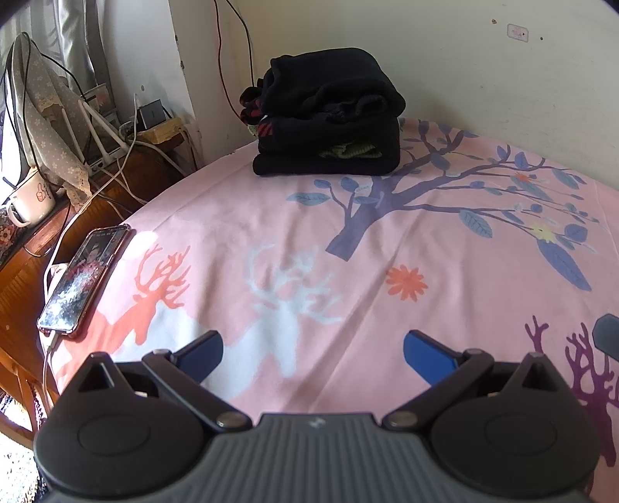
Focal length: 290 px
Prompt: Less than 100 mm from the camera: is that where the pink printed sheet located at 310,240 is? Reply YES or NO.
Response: NO

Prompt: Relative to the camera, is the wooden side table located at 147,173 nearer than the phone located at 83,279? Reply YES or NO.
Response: NO

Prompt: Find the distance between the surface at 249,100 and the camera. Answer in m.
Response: The surface at 249,100 is at a depth of 0.36 m.

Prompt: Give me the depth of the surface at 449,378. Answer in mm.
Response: Seen from the camera, the surface at 449,378 lies at a depth of 76 mm.

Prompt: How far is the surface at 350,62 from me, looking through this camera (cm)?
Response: The surface at 350,62 lies at roughly 31 cm from the camera.

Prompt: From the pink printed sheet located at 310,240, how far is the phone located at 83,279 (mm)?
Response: Taking depth into account, the pink printed sheet located at 310,240 and the phone located at 83,279 are 250 mm apart.

